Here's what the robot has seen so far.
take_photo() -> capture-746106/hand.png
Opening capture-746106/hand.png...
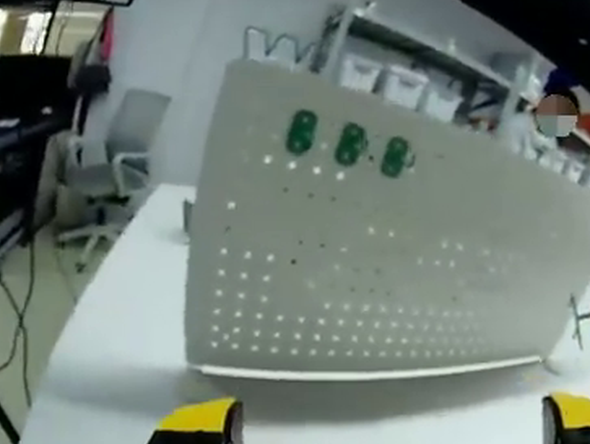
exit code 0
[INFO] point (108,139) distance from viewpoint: 196.1 centimetres
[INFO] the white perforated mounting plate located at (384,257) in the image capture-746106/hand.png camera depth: 39.7 centimetres
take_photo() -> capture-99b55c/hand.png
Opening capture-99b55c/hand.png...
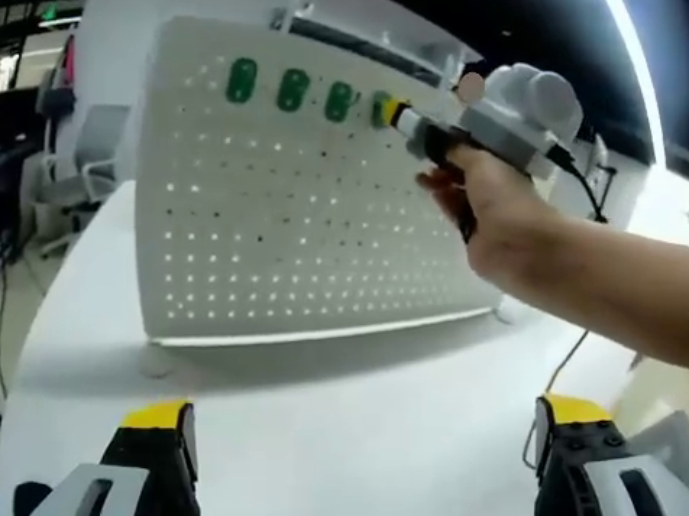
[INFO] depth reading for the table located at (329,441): 28.7 centimetres
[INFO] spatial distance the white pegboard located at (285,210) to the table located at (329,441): 25.6 centimetres
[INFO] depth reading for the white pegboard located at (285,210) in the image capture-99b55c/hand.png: 33.1 centimetres
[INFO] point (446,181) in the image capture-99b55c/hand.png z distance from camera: 25.5 centimetres
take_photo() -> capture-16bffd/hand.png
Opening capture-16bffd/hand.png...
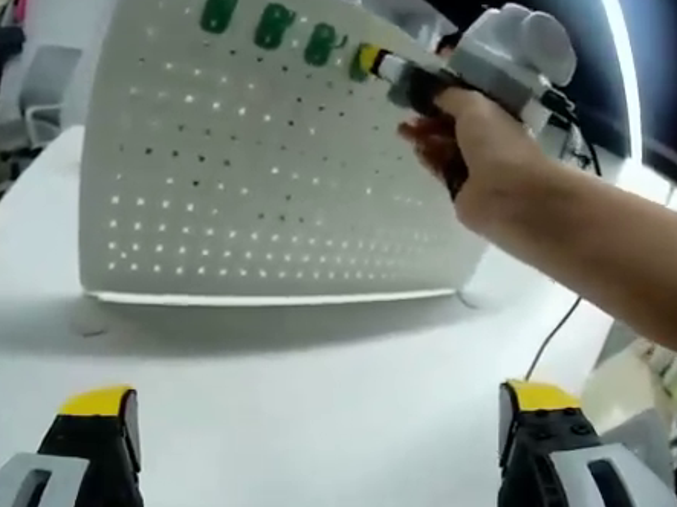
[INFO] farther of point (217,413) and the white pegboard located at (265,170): the white pegboard located at (265,170)
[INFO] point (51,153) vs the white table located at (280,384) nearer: the white table located at (280,384)
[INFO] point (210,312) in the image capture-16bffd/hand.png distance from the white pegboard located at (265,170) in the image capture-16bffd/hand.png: 18.1 centimetres
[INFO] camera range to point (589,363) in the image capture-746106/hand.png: 55.0 centimetres
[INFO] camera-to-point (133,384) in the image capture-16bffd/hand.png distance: 23.6 centimetres
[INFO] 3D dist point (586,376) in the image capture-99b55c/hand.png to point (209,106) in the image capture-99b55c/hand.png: 79.4 centimetres
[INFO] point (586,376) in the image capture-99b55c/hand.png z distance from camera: 47.4 centimetres
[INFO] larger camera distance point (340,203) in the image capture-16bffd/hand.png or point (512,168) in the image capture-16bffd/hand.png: point (340,203) in the image capture-16bffd/hand.png
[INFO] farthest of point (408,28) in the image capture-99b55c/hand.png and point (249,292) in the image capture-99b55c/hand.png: point (408,28) in the image capture-99b55c/hand.png
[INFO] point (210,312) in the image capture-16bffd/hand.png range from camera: 36.3 centimetres
